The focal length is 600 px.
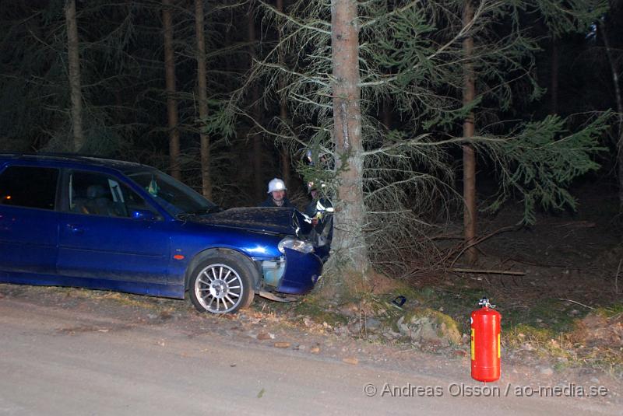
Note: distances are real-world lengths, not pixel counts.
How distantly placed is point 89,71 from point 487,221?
12193 mm

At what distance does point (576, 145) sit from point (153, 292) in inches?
228

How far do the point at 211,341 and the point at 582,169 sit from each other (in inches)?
201

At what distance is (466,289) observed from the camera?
10938 millimetres

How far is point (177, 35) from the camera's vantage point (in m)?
19.7

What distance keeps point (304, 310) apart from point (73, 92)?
11.0 meters

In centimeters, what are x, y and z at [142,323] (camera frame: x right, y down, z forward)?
(-205, 141, 730)

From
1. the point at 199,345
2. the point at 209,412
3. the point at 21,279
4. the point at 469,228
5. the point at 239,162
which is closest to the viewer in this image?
the point at 209,412

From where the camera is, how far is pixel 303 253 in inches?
318

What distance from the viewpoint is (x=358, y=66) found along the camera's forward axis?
8719 millimetres

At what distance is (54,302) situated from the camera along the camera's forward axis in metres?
8.09

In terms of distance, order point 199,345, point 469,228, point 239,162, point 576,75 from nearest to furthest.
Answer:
point 199,345
point 469,228
point 239,162
point 576,75

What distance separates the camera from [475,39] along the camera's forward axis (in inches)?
526

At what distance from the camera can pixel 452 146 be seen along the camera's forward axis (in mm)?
9297

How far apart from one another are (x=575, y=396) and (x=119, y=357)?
4343 millimetres

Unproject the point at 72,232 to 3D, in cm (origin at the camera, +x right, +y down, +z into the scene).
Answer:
(-317, 33, 796)

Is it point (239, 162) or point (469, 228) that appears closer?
point (469, 228)

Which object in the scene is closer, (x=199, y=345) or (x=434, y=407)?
(x=434, y=407)

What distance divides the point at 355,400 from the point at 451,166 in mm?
5679

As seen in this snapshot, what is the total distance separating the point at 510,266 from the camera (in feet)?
42.0

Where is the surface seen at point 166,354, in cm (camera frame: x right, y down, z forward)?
(-150, 151, 621)

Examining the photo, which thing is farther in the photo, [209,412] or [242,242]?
[242,242]

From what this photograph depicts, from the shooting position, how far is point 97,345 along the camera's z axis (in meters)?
6.42
